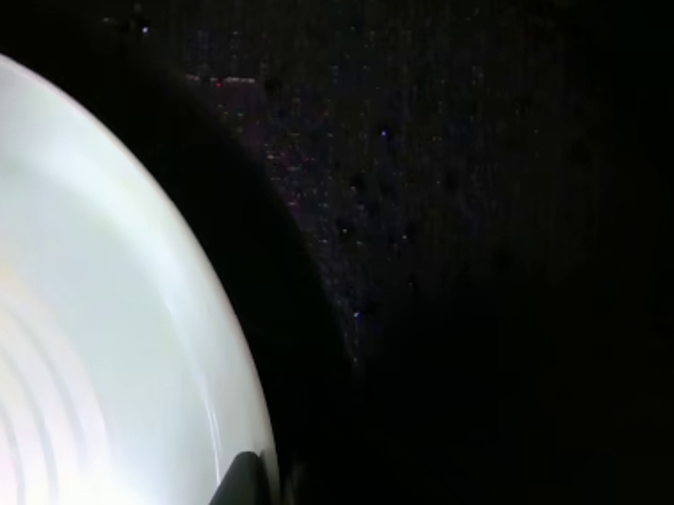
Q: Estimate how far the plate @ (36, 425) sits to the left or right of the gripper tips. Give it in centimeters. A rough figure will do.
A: left 5
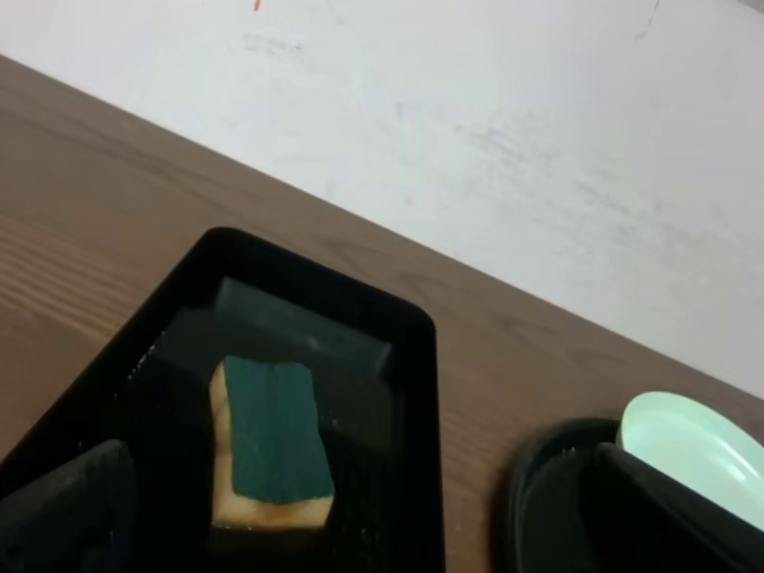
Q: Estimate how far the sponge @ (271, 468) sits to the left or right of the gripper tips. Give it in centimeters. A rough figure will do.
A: left 4
